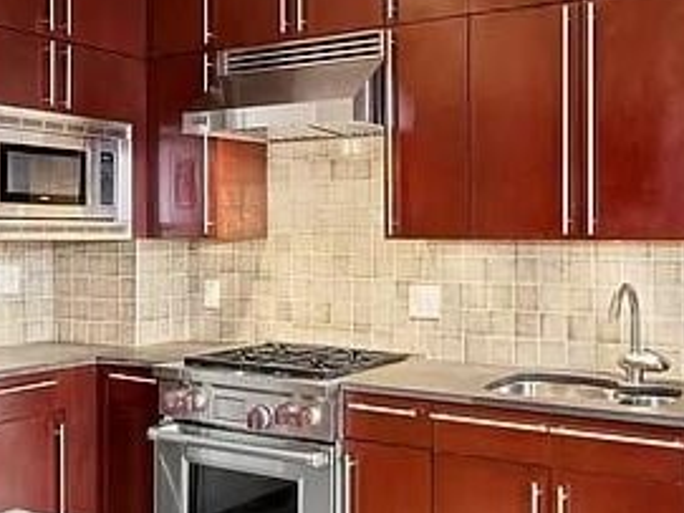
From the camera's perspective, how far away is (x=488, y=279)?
345cm

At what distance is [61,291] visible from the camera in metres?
4.15

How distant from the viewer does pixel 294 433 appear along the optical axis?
313cm

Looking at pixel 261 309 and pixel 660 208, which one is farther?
pixel 261 309

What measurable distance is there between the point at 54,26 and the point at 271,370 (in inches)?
59.7

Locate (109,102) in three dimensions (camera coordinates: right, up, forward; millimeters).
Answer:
(-919, 612, 3684)

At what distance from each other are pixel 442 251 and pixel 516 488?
3.51 ft

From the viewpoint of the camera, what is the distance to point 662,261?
3.10 metres

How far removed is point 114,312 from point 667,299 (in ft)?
7.33

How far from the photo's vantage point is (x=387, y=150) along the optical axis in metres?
3.26

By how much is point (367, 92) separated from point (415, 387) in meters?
1.04

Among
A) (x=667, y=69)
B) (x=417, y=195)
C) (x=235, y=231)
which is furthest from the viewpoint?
(x=235, y=231)

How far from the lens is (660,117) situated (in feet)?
9.01

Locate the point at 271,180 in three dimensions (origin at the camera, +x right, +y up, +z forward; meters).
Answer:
(-0.30, 0.32, 3.95)

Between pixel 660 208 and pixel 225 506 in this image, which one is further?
pixel 225 506

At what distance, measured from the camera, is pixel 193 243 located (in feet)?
13.8

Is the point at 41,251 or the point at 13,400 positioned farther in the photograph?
the point at 41,251

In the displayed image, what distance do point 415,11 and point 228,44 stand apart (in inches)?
32.7

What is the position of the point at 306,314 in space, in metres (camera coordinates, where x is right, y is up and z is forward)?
(-0.15, -0.24, 3.88)

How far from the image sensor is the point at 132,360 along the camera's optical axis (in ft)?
11.7

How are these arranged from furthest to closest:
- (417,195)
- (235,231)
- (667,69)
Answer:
(235,231)
(417,195)
(667,69)

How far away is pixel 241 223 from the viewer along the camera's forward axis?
3.86 m

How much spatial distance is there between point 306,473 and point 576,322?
1068 millimetres
